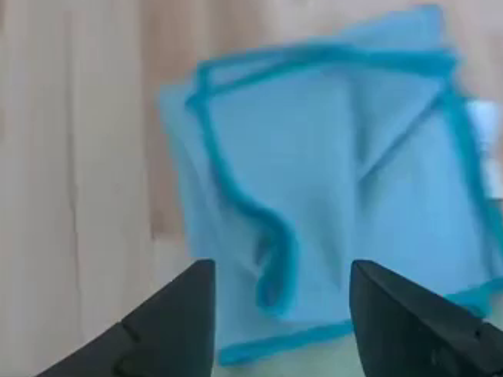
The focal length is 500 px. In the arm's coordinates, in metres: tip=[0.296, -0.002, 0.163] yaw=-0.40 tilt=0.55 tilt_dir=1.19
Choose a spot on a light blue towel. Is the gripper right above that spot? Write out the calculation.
Light blue towel: at (357, 160)
Where the gripper would land: (257, 286)
Offset right in the picture ~ 0.060 m
Offset up in the picture ~ 0.073 m
Picture right, in the arm's axes = (cos(yaw), sin(yaw)) = (cos(-0.40), sin(-0.40)) = (0.921, -0.389)
Picture up, in the arm's axes = (-sin(yaw), cos(yaw)) = (0.389, 0.921)
Move = offset right * picture right + offset up * picture up = 0.060 * (0.921, -0.389) + 0.073 * (0.389, 0.921) = (0.084, 0.044) m
Goal = tip + move = (0.296, -0.002) + (0.084, 0.044) = (0.380, 0.042) m
Distance to move = sqrt(0.084**2 + 0.044**2) = 0.095 m
Lined up (within 0.02 m)? 0.095 >= 0.02, so no
